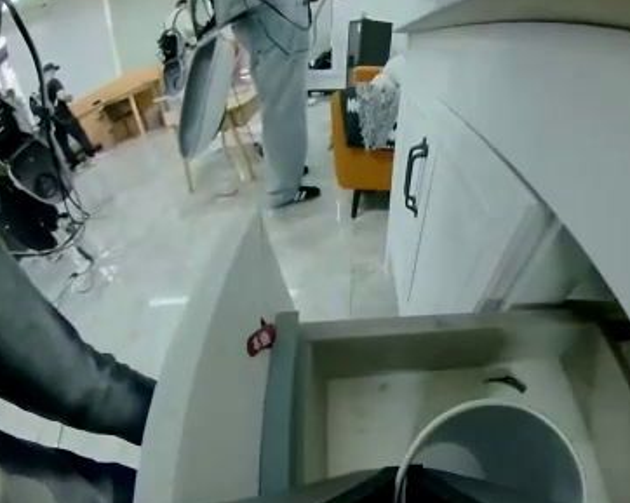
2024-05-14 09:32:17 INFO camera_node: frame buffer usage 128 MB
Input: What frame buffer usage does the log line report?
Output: 128 MB
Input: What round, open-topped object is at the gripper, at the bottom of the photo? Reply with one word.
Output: Cup
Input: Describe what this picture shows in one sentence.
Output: A wrist camera looks down at a pale open drawer with a round container in front of it, with a white cabinet on the right and people standing on a shiny tiled floor in the background.
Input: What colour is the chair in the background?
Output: The chair is orange.
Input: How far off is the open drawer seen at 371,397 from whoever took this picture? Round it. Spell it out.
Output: Seventeen centimetres.
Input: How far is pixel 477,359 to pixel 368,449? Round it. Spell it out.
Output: Eleven centimetres.
